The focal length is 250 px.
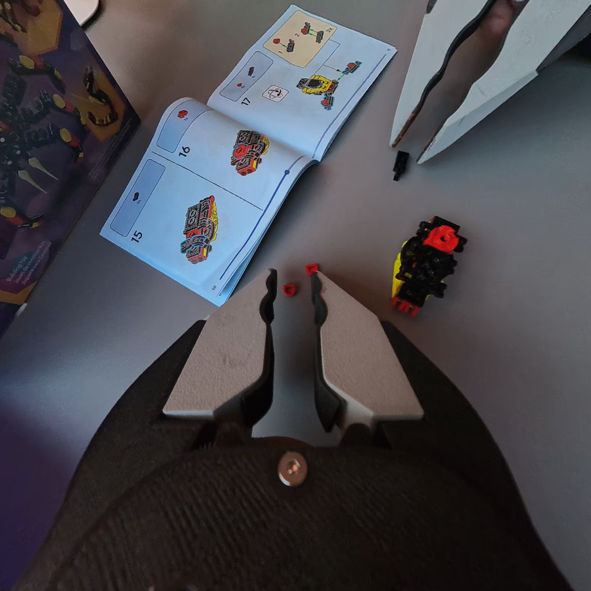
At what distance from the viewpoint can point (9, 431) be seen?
142 millimetres

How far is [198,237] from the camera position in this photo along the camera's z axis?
0.526 feet

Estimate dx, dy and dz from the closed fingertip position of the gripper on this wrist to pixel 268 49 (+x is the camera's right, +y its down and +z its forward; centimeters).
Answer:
(-2.2, -19.2, 5.6)

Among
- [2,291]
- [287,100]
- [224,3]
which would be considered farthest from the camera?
[224,3]

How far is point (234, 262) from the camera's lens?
0.510 feet

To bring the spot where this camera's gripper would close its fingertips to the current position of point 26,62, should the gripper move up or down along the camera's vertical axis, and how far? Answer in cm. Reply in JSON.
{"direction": "up", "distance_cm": 9.9}

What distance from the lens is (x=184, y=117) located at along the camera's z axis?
16.8 cm

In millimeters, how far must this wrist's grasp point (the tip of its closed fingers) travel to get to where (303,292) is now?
17

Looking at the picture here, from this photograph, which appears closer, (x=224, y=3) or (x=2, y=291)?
(x=2, y=291)

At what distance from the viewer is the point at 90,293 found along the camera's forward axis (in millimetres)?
162

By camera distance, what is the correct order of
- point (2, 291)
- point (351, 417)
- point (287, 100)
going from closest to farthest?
point (351, 417)
point (2, 291)
point (287, 100)

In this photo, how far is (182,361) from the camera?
0.255ft

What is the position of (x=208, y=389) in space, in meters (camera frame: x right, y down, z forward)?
(-0.024, 0.026, 0.069)

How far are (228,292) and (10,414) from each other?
143mm

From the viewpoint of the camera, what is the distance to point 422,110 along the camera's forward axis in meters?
0.197

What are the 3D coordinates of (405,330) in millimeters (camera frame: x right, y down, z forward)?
(70, 22, 156)

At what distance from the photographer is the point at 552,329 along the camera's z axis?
15.6 cm

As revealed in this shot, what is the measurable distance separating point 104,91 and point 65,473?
23.1cm

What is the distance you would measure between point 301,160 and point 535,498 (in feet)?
0.779

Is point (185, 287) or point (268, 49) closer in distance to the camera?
point (185, 287)

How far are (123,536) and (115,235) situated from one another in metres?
0.176

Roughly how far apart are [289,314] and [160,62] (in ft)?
0.787

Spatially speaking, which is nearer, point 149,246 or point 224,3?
point 149,246

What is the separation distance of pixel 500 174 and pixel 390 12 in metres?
0.182

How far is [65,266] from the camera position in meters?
0.166

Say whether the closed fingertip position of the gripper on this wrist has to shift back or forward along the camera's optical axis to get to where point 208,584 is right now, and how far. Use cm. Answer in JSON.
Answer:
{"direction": "back", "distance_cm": 11.5}

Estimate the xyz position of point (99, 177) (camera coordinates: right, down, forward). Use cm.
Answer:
(-13.9, -8.4, 17.6)
